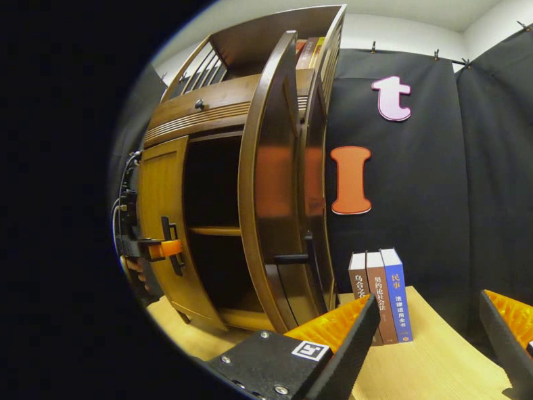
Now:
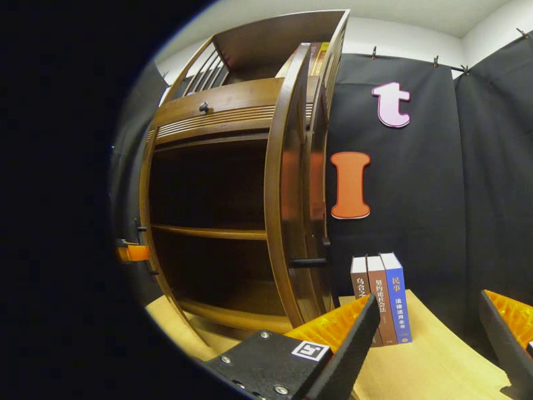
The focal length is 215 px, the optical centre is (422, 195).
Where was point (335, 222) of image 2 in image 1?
[336, 217]
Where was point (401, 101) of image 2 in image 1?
[402, 95]
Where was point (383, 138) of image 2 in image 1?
[384, 132]
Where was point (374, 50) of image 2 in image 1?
[373, 45]
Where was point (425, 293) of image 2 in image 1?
[428, 290]
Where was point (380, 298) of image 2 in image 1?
[379, 295]
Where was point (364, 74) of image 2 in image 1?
[363, 69]
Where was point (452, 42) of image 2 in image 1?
[452, 36]
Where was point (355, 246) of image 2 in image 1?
[355, 242]
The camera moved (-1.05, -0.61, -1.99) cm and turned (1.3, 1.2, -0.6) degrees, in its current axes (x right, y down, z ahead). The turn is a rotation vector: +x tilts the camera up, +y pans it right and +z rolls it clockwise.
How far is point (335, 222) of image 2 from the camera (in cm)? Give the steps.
Match in image 1: (336, 217)
Lens distortion: too large to triangulate
Depth by eye ≈ 90.3 cm
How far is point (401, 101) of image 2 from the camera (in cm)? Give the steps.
Match in image 1: (402, 95)
Lens distortion: too large to triangulate
Depth by eye ≈ 106.6 cm
